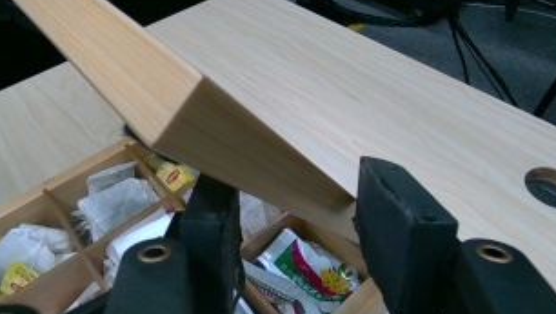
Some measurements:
Give the 3D distance separating point x=104, y=211 and point x=208, y=42.
=> 13.8 inches.
Which is nearer to us in this shot, point x=382, y=82 or point x=104, y=211?
=> Point x=104, y=211.
Which one is closer up, point x=208, y=42 or point x=522, y=62?
=> Point x=208, y=42.
which is nearer, point x=59, y=78 or point x=99, y=189
=> Point x=99, y=189.
From the camera's point of view, is point x=482, y=4 more than 41 inches away? (yes/no)
=> Yes.
Distance from point x=59, y=78 to point x=522, y=62?
=> 63.6 inches.
Tell me how far it is between point x=382, y=82 and point x=482, y=4.
=> 66.5 inches.
